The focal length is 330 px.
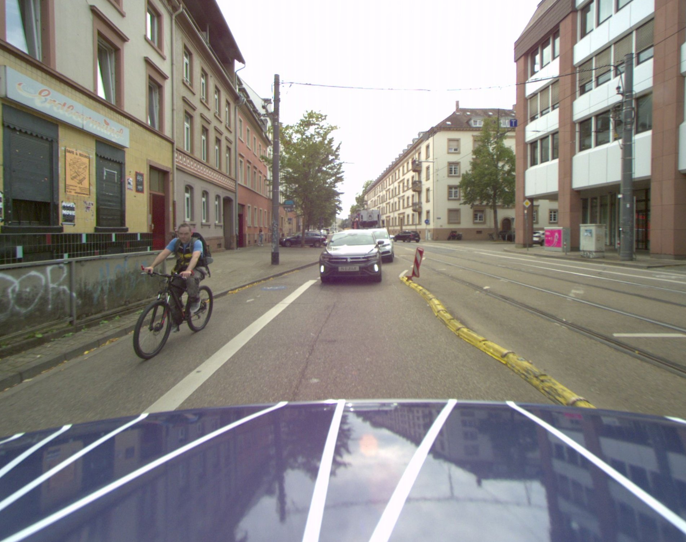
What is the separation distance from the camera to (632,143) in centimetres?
1540

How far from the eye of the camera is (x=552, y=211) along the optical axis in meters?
45.2

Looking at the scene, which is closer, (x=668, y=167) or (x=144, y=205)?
(x=144, y=205)

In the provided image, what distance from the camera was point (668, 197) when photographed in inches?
552

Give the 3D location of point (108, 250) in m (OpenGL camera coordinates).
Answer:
(-7.20, 0.65, -10.05)

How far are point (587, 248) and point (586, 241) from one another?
12.4 inches

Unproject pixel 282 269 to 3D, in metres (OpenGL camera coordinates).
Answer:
(-2.48, 0.11, -13.53)

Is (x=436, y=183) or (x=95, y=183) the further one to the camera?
(x=436, y=183)

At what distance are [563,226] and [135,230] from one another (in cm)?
2310

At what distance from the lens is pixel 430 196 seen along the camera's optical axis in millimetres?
45555

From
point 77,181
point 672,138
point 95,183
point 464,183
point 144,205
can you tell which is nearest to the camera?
point 77,181

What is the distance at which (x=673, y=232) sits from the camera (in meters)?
14.0

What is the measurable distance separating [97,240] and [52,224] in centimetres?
148

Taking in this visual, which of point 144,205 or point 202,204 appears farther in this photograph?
point 202,204

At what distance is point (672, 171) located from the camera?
13752 millimetres

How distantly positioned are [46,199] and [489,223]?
4572 centimetres

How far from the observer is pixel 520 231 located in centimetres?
2520

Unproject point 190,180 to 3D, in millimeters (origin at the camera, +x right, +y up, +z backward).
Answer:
(-7524, 4501, -15760)

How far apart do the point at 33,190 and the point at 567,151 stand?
2494 cm

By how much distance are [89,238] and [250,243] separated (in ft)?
64.8

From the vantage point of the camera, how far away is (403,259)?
683 inches

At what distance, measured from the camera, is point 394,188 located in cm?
7097

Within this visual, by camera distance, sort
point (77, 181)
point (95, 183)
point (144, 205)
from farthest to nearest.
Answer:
point (144, 205) → point (95, 183) → point (77, 181)
